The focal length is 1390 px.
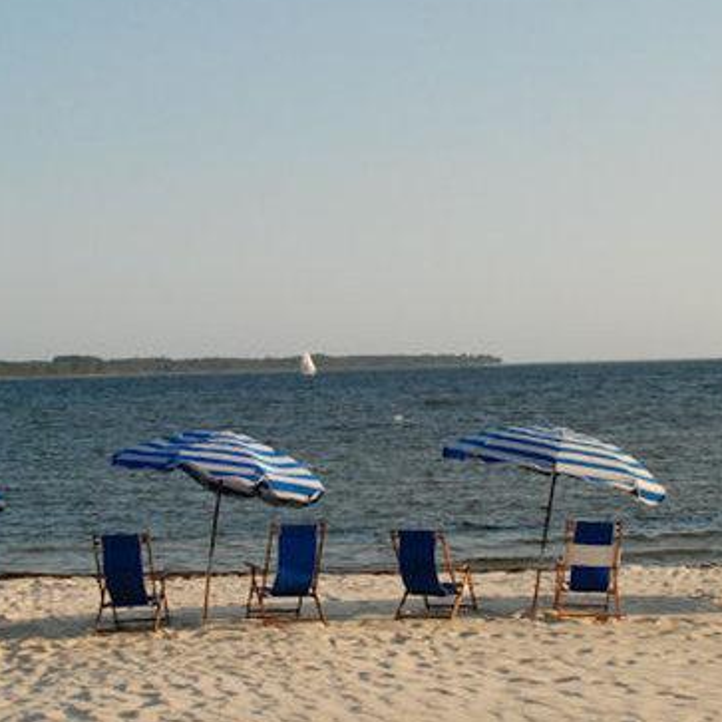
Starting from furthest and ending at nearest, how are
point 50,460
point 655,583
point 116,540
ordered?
point 50,460, point 655,583, point 116,540

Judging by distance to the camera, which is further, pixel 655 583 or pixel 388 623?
pixel 655 583

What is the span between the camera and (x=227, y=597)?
13854 millimetres

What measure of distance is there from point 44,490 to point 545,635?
23.2m

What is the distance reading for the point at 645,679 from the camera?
30.1 feet

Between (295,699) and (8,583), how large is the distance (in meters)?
8.42

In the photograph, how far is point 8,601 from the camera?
14222 mm

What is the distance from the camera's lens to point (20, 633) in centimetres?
1173

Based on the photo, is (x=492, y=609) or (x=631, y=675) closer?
(x=631, y=675)

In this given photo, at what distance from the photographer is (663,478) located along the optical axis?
104 feet

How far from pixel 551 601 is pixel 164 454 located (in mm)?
3950

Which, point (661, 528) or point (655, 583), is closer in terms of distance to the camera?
point (655, 583)

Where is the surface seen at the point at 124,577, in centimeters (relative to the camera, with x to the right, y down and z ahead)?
(-192, 176, 1137)

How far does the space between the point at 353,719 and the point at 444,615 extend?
3868 mm

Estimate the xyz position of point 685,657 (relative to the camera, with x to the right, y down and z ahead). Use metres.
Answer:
(2.35, 2.15, 10.03)

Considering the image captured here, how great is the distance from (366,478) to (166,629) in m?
22.2

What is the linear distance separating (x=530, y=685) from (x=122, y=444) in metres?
41.9

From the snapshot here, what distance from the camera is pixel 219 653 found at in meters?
10.5

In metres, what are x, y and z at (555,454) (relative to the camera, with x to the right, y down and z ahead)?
(1.63, 0.78, 11.59)

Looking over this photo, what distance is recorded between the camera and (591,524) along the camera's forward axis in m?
11.8

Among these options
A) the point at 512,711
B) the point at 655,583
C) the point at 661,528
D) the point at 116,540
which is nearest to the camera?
the point at 512,711

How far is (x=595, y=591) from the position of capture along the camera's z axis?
1163 cm

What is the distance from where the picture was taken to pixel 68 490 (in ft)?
105
